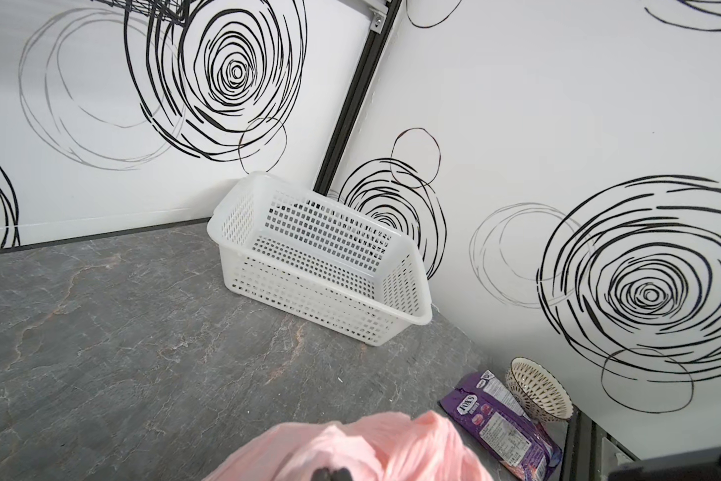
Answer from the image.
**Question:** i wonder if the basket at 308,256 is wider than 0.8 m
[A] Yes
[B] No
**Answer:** [B] No

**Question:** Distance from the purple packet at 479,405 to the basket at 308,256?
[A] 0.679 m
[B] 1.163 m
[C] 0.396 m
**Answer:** [C] 0.396 m

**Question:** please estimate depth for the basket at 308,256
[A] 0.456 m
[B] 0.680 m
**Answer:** [B] 0.680 m

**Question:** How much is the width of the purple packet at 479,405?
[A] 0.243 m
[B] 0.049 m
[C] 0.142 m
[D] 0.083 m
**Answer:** [D] 0.083 m

